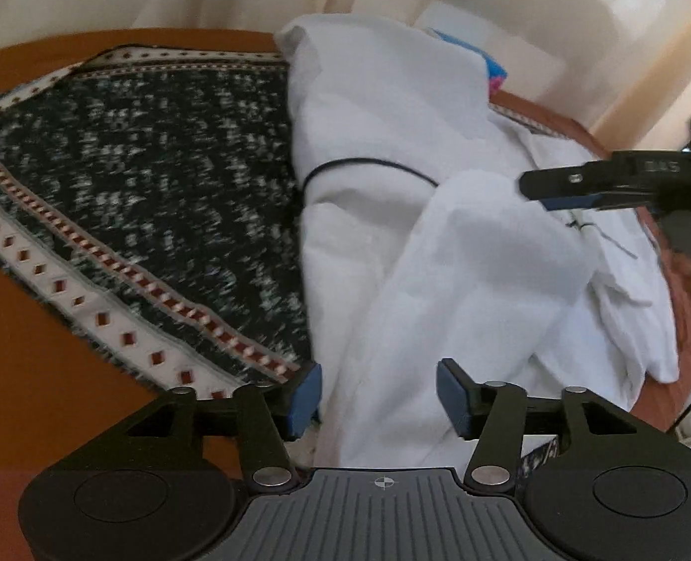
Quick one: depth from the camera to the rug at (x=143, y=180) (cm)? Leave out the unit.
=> 24.2
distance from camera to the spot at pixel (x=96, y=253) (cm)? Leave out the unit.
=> 20.3
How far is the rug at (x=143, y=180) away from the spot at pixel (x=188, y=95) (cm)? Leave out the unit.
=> 11.8
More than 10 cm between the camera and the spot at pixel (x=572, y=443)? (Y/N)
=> N
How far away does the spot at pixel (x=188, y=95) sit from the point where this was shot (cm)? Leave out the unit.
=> 30.3
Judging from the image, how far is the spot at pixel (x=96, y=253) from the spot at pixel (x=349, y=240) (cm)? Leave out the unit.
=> 17.0
